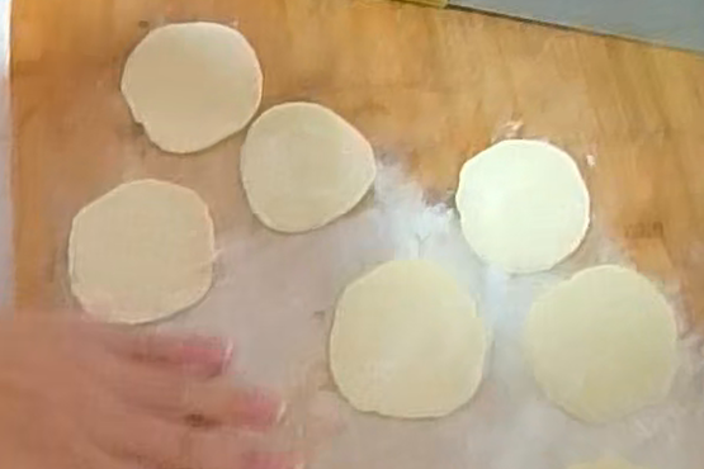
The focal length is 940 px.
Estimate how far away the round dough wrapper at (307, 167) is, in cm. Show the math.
Endpoints: (239, 165), (375, 165)
Physical size ≈ 6.8 cm
Size in pixels = 375 − 239 = 136 px
Distance = focal length × physical size ÷ size in pixels = 940 × 6.8 ÷ 136 = 47.0 cm
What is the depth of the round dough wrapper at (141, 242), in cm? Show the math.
Endpoints: (67, 251), (216, 251)
Physical size ≈ 7.1 cm
Size in pixels = 216 − 67 = 149 px
Distance = focal length × physical size ÷ size in pixels = 940 × 7.1 ÷ 149 = 44.8 cm
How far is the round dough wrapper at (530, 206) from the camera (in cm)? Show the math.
Endpoints: (455, 206), (590, 206)
Physical size ≈ 6.7 cm
Size in pixels = 590 − 455 = 135 px
Distance = focal length × physical size ÷ size in pixels = 940 × 6.7 ÷ 135 = 46.7 cm
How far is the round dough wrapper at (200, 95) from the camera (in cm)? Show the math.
Endpoints: (120, 87), (263, 87)
Physical size ≈ 7.4 cm
Size in pixels = 263 − 120 = 143 px
Distance = focal length × physical size ÷ size in pixels = 940 × 7.4 ÷ 143 = 48.6 cm
